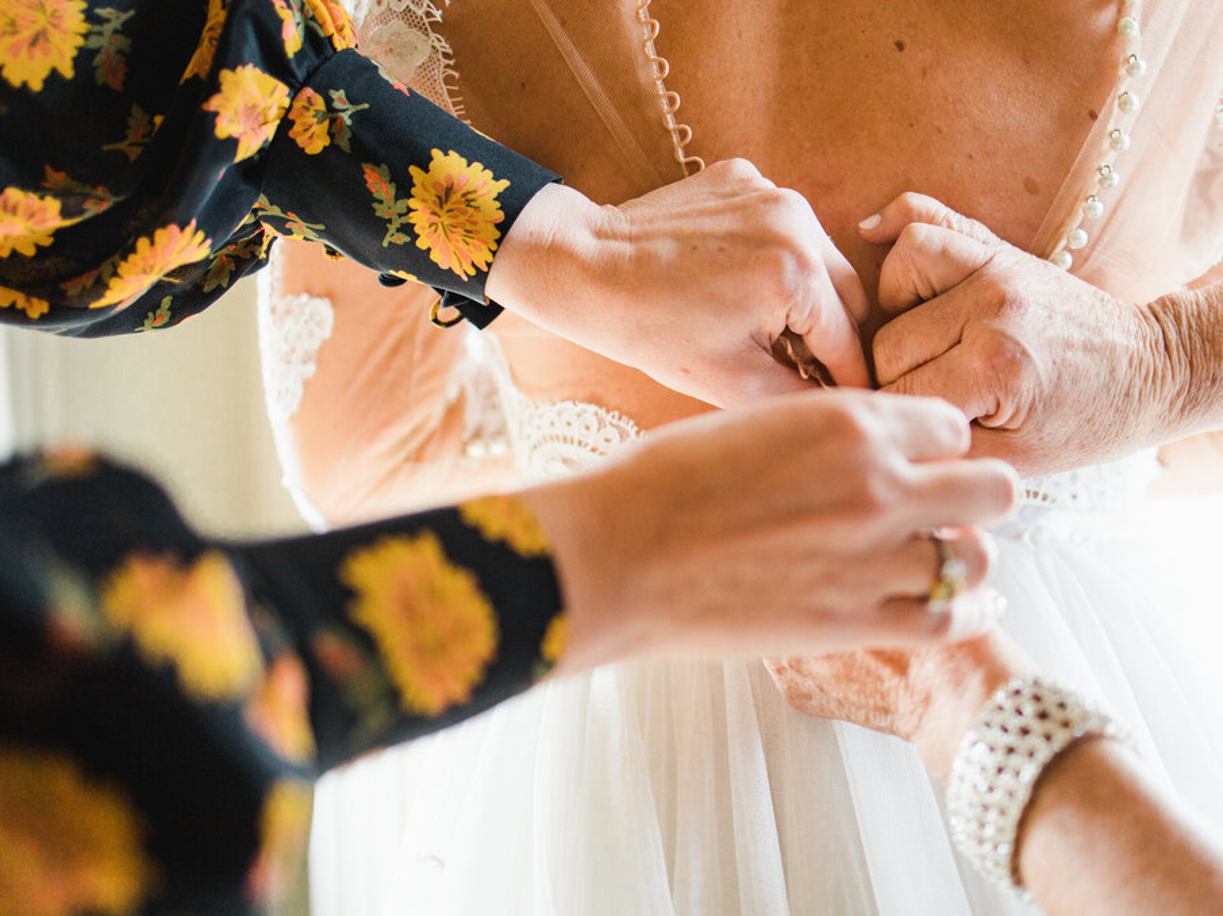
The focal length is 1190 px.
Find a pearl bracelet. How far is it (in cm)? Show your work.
Pixel: (1012, 769)
Endpoints: (966, 858), (1054, 684)
Apparent span = sqrt((1054 - 966)**2 + (858 - 684)**2) = 195 px
Physical span ~ 5.5 cm
Distance = focal length * physical span / apparent span = 1190 * 5.5 / 195 = 33.6 cm
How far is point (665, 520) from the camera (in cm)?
25.4
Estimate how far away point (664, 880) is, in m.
0.381
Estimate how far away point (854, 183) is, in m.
0.434
